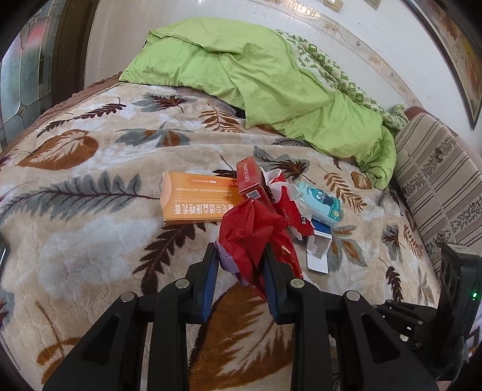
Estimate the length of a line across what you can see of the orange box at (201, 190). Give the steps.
Physical span ≈ 4.8 cm
Opposite edges: (201, 174), (201, 222)
Span in pixels = 222 - 174 = 48 px
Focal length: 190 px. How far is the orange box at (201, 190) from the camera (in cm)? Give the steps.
Depth = focal length · physical span / span in pixels = 190 · 4.8 / 48 = 19.0 cm
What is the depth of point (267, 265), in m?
0.10
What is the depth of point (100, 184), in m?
0.17
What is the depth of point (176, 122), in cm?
34.8
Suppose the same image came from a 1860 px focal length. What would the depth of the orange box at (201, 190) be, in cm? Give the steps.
Depth = focal length · physical span / span in pixels = 1860 · 4.8 / 48 = 186.0 cm
